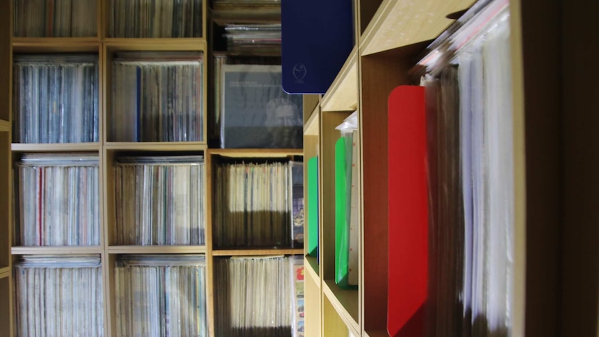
1. Tell me the width of the stack of vinyl records at x=158, y=96 in the real world. Give it in m. Roughly is fine. Reply in plain English.
Roughly 0.3 m.
2. What's the biggest dimension of the green divider card at x=340, y=216 in m? Roughly is fine. Reply in plain English.
My estimate is 0.3 m.
3. How far does the wooden shelf board at x=156, y=146 extend at its longest in m? Roughly is fine. Reply in plain English.
Approximately 0.3 m.
4. Which one is more distant from the lens: the wooden shelf board at x=156, y=146 or the green divider card at x=340, y=216? Reply in plain English.
The wooden shelf board is further away.
